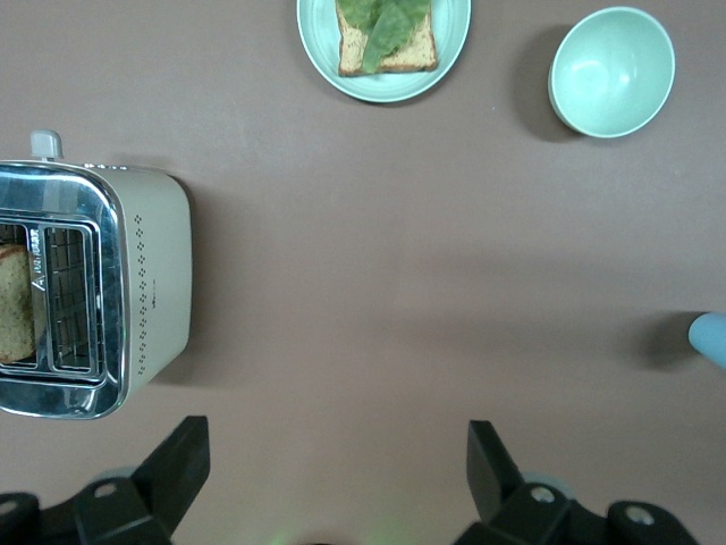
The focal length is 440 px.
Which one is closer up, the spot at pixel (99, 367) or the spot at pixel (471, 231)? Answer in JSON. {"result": "spot at pixel (99, 367)"}
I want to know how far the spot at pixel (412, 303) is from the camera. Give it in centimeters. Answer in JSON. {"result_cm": 59.4}
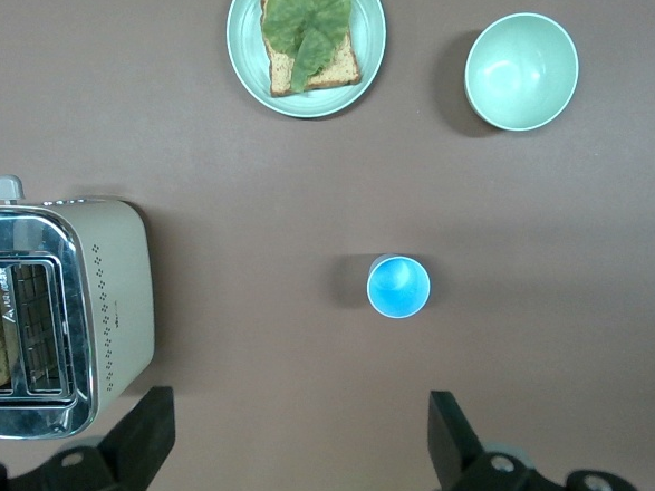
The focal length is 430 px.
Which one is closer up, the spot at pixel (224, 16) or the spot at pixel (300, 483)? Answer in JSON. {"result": "spot at pixel (224, 16)"}
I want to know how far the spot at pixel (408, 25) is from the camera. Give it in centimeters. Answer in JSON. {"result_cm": 56.1}
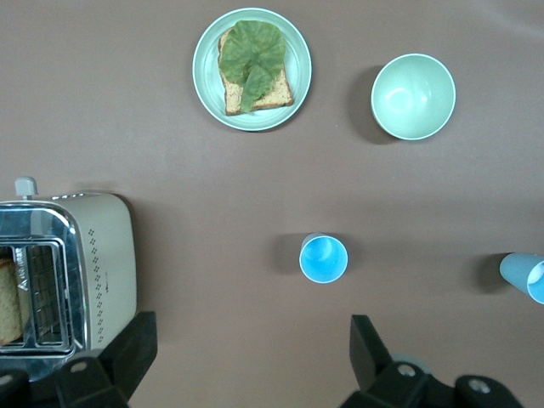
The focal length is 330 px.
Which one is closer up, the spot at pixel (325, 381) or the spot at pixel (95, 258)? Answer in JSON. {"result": "spot at pixel (95, 258)"}
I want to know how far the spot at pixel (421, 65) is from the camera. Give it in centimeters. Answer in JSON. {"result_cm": 53.4}
